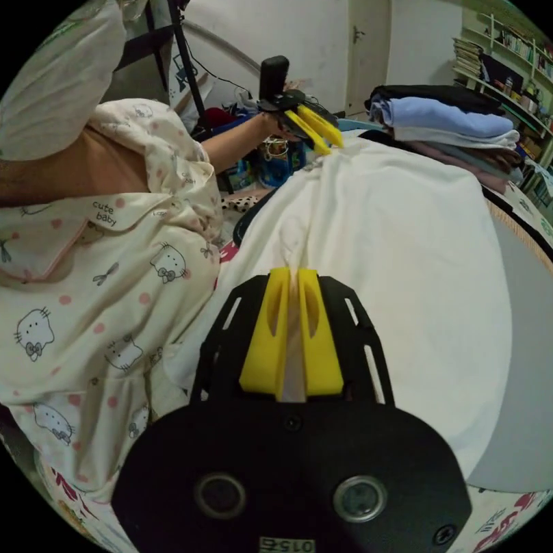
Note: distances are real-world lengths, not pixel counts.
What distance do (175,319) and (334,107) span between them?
3.44 meters

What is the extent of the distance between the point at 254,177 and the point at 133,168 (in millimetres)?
1503

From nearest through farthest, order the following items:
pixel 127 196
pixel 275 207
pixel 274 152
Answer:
pixel 127 196 < pixel 275 207 < pixel 274 152

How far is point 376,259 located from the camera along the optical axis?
28.4cm

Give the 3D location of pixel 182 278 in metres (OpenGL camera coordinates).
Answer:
(-0.154, -0.003, -0.297)

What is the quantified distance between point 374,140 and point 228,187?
44.45 inches

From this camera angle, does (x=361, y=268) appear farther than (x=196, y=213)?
No

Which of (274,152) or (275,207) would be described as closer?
(275,207)

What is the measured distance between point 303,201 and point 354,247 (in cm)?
14.3

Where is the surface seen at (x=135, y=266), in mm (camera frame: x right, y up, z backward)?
(-205, 14, -240)

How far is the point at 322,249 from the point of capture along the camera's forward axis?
0.31 meters

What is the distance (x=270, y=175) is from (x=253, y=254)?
1.39m

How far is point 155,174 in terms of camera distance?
295mm

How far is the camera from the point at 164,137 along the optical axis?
297mm

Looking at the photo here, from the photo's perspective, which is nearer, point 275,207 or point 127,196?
point 127,196

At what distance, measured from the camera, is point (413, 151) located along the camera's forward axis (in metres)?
0.49

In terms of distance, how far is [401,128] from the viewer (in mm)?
429

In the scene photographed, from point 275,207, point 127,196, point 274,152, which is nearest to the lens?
point 127,196

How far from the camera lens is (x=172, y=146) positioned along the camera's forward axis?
1.043ft

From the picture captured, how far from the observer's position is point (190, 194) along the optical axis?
37.5 centimetres

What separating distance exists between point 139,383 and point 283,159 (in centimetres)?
148.6

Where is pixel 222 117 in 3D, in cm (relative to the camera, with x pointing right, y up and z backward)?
(-40.2, 112.1, -107.4)

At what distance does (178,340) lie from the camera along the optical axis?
0.29 m
